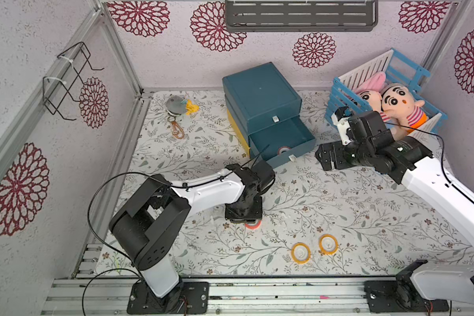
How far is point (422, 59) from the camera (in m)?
1.183
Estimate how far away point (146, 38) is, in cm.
108.8
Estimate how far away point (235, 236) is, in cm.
86.0
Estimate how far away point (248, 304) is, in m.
0.751
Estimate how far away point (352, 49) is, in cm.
115.4
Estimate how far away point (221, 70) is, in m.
1.200
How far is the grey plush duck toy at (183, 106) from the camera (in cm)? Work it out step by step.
Endpoints: (166, 103), (200, 108)
True span: about 13.3 cm
Span in the image = sqrt((200 - 166)^2 + (108 - 103)^2) = 34 px
Focal length: about 290 px
Depth = focal length * true span / span in the image = 290 * 13.3 / 34 = 113.4 cm
